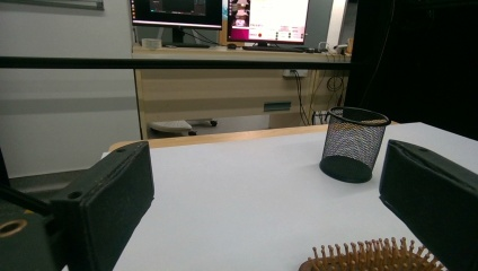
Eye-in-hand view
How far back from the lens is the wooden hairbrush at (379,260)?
0.207 m
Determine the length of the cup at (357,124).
0.126 m
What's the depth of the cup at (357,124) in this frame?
0.343 m
